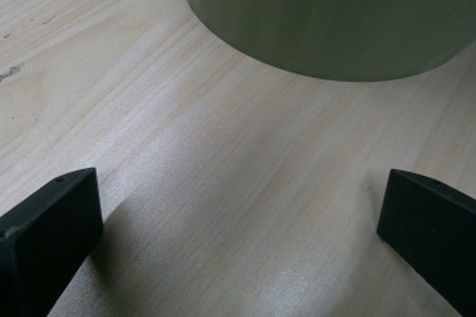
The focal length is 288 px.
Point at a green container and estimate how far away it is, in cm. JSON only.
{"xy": [345, 32], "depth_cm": 10.3}
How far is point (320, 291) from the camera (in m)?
0.09
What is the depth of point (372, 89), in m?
0.12
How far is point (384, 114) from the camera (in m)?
0.12
